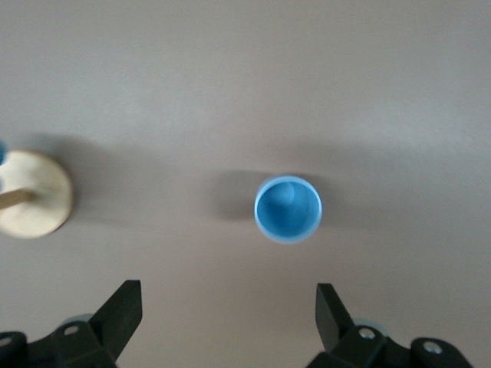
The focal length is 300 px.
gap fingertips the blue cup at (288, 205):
29 centimeters
